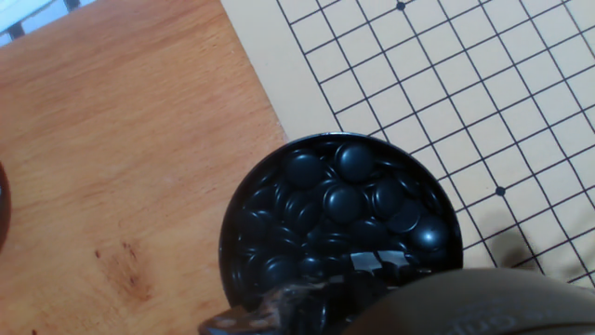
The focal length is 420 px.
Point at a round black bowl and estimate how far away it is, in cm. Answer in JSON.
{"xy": [285, 210], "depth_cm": 23.2}
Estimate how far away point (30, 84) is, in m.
0.290
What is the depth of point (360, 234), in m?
0.233
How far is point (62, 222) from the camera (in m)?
0.281
